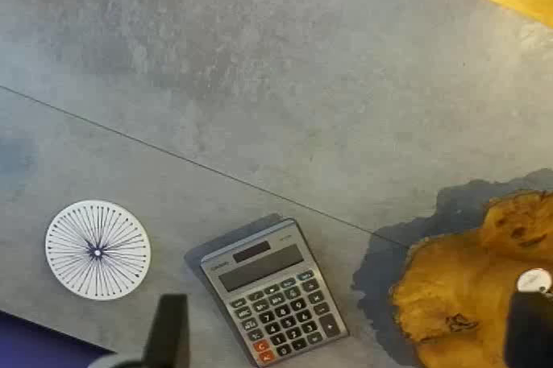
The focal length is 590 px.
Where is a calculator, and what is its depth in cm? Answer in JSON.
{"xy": [261, 273], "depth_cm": 57.8}
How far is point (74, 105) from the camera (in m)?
0.546
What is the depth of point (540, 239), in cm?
53.4
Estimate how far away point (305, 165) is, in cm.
55.0
